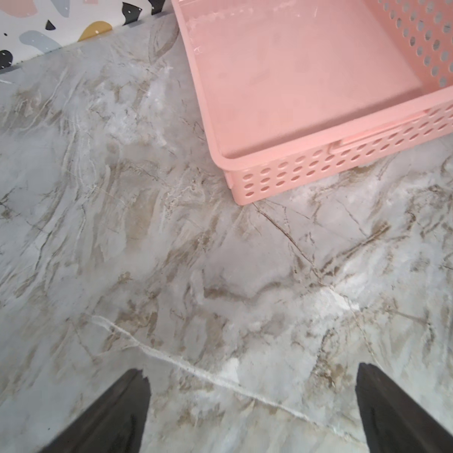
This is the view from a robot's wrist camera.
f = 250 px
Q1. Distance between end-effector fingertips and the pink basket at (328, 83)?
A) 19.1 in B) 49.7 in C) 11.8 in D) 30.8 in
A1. C) 11.8 in

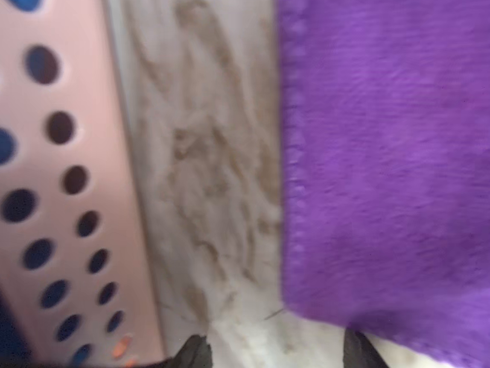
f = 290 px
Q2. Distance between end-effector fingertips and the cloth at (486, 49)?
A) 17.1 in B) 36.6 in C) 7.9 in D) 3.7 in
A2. D) 3.7 in

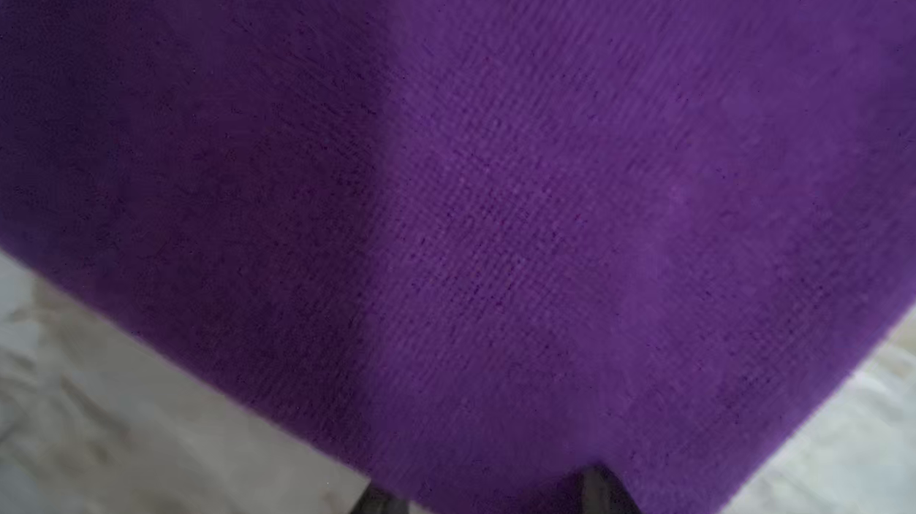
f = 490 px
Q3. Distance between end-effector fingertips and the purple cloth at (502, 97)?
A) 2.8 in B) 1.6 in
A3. A) 2.8 in

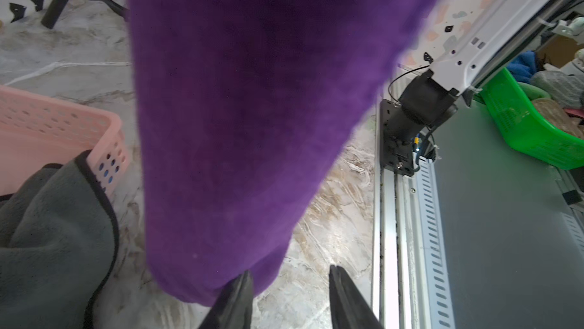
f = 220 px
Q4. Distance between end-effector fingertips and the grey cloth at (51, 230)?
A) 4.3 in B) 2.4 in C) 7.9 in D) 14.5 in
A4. C) 7.9 in

